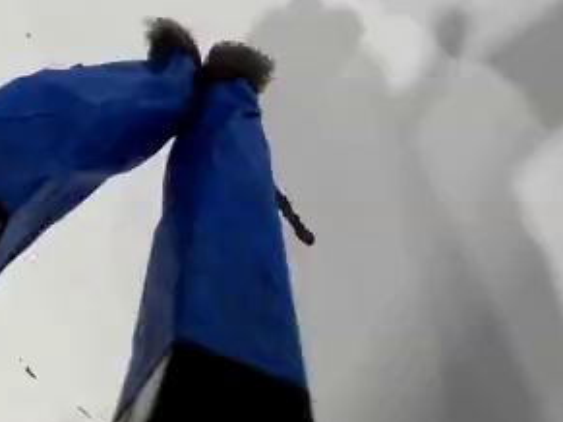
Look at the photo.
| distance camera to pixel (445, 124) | 15.8 centimetres |
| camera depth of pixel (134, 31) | 19.8 centimetres |
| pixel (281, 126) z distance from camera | 17.7 centimetres |
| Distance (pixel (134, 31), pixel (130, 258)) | 5.0 centimetres |
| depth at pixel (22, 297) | 23.1 centimetres |
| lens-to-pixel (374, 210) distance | 16.9 centimetres |
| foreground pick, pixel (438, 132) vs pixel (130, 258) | pixel (438, 132) |
